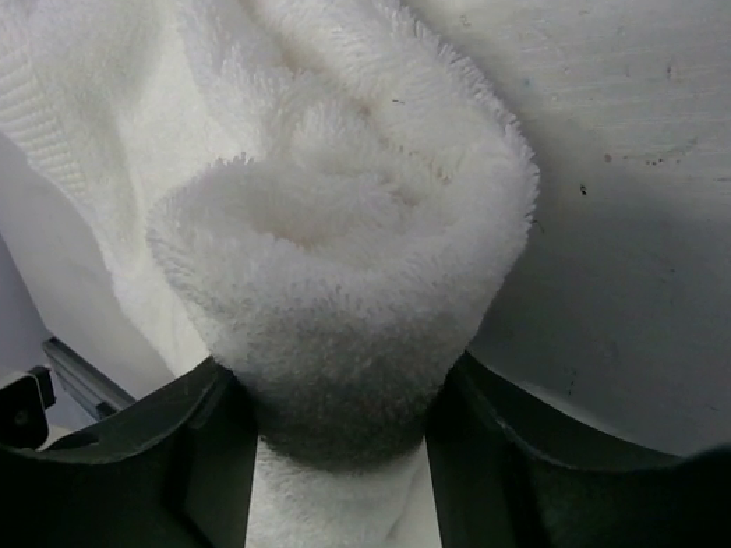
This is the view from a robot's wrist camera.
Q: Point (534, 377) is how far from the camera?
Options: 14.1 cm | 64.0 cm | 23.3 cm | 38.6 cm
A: 14.1 cm
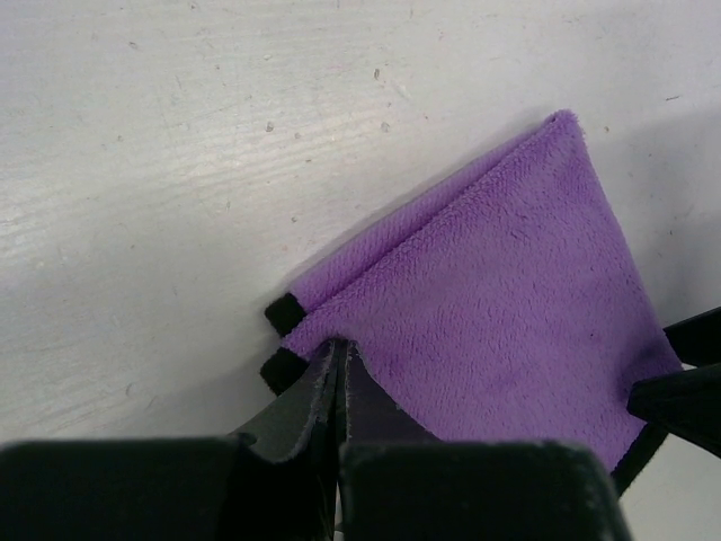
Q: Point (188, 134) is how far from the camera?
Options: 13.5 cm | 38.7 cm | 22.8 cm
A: 13.5 cm
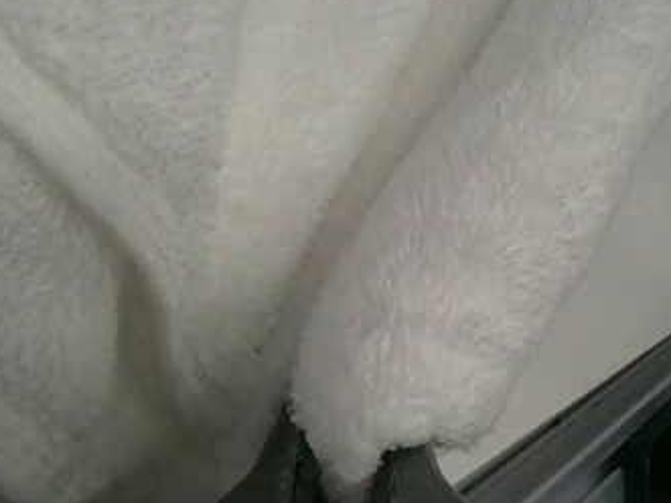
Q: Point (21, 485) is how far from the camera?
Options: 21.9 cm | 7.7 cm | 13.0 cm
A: 13.0 cm
